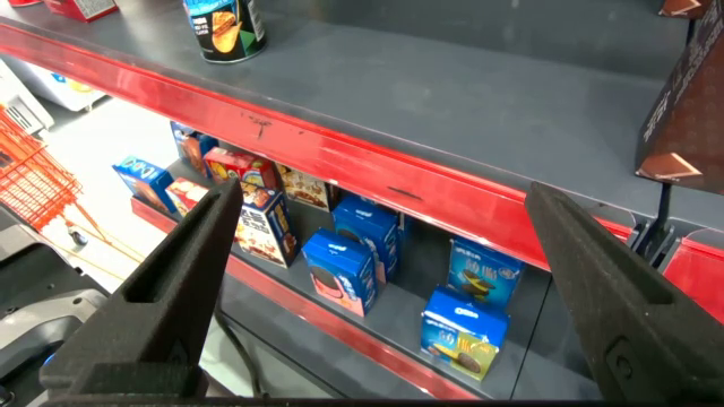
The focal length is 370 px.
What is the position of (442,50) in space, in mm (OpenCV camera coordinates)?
(75, -139, 335)

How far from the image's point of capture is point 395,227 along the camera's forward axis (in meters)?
0.564

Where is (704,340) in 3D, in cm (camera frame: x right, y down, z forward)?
(6.4, 2.6, 6.9)

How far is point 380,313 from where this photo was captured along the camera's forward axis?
591 mm

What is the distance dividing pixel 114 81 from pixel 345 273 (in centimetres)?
36.0

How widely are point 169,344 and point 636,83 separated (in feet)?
1.104

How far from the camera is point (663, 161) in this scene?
0.643 feet

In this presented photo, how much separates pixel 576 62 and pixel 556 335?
0.408 metres

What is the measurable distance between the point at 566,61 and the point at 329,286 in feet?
1.401

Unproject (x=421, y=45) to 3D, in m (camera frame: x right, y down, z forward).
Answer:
(0.057, -0.147, 0.344)

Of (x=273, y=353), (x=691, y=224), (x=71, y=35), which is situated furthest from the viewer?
(x=273, y=353)

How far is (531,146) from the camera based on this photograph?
0.239 m

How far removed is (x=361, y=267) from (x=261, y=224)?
0.632 feet

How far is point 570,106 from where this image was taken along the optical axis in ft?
0.863

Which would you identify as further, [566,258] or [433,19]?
[433,19]

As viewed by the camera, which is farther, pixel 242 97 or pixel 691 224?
pixel 242 97

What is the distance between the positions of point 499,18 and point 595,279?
355 millimetres

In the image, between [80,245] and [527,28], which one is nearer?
[527,28]

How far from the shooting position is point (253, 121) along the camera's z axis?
31.2 cm

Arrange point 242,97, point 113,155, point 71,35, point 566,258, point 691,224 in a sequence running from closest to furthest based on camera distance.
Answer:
1. point 566,258
2. point 691,224
3. point 242,97
4. point 71,35
5. point 113,155

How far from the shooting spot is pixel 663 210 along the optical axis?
195 mm

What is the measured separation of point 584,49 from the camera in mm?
314

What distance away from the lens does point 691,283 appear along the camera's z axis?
0.192 meters
